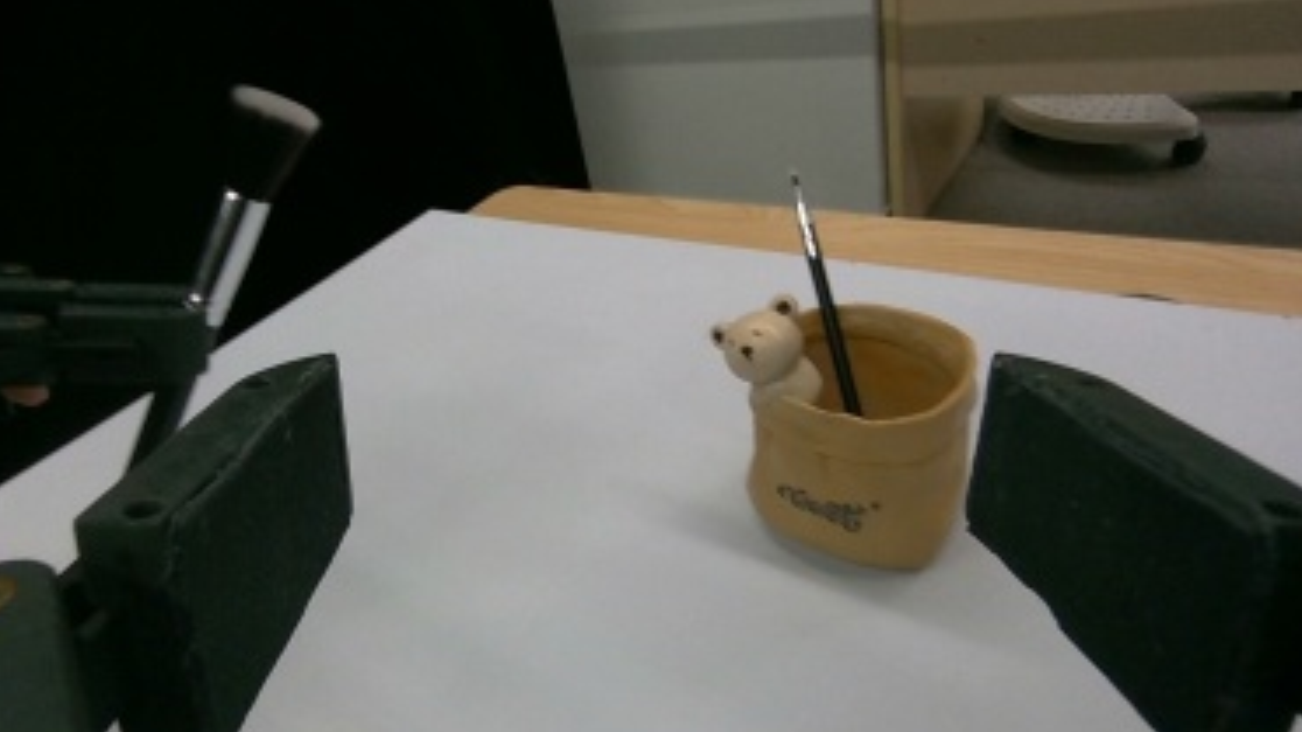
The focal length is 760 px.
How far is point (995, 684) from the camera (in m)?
0.241
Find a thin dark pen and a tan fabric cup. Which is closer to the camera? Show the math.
Thin dark pen: pixel (806, 222), depth ≈ 30.2 cm
Tan fabric cup: pixel (855, 481), depth ≈ 26.1 cm
Depths: 26.1 < 30.2
Answer: tan fabric cup
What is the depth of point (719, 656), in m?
0.273
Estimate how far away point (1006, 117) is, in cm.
180.2
